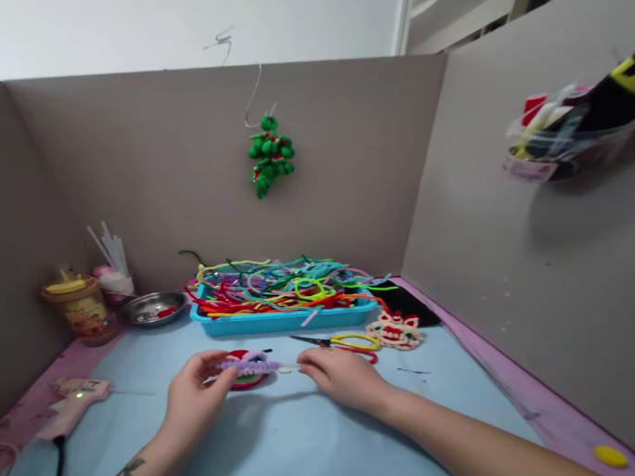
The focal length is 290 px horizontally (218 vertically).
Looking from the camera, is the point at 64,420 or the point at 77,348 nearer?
the point at 64,420

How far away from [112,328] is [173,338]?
5.11 inches

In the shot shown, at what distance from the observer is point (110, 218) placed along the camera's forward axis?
59.7 centimetres

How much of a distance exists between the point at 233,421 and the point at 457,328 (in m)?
0.468

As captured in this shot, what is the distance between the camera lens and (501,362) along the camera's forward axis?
49.8 cm

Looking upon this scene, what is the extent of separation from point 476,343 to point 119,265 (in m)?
0.760

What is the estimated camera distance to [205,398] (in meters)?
0.273

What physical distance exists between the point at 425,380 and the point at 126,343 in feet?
1.784

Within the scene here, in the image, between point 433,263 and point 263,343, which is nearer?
point 263,343

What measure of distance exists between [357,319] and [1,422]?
0.607 m

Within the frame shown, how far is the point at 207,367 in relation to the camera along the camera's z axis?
1.094ft

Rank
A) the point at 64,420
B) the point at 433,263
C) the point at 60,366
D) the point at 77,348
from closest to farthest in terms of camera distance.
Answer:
the point at 64,420 → the point at 60,366 → the point at 77,348 → the point at 433,263

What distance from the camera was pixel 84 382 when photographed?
0.357 m

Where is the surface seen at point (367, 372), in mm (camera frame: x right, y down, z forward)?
(62, 221, 347)

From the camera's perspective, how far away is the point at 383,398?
0.315 metres

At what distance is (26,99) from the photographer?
0.479 meters

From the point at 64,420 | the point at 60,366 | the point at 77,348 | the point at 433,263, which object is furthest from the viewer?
the point at 433,263

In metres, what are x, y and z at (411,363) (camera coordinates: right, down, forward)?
(0.153, 0.275, 0.475)

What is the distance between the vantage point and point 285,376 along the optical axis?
1.400ft

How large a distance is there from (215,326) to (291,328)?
6.03 inches

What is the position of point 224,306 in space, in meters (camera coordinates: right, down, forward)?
(-0.187, 0.184, 0.548)

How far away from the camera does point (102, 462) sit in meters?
0.256
